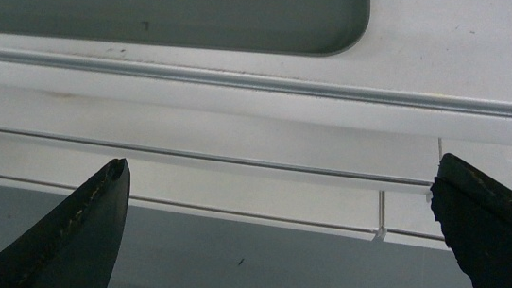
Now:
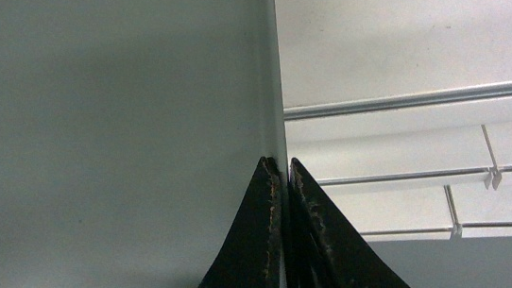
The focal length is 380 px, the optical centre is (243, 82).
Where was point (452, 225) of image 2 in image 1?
[377, 228]
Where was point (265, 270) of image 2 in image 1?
on the gripper
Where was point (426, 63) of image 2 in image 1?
[441, 62]
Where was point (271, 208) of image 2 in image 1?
on the gripper
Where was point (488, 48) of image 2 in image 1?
[506, 62]
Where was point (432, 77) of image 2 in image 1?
[443, 78]
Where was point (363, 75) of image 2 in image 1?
[372, 58]
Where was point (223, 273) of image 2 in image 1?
on the gripper
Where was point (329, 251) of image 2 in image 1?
on the gripper
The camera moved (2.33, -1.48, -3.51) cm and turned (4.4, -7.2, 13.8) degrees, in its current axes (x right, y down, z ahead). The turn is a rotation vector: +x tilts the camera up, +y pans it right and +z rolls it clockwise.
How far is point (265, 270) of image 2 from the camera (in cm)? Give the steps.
Match in image 1: it moves with the camera, so can't triangulate
Estimated depth: about 6.4 cm
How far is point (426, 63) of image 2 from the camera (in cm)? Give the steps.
Match in image 1: (441, 62)
Lens distortion: small
Corrected for the turn = (441, 62) rotated by (-4.4, 7.2, -13.8) degrees = (496, 35)
Disparity in x = 496 - 426 = 70 px
Pixels from centre = 496 - 243 = 253 px
Depth = (focal length * move right - pixels from centre * move ahead) / disparity = (380 * 2.33 - 253 * (-3.51)) / 70 = (885.4 - (-888.03)) / 70 = 1773.43 / 70 = 25.3 cm
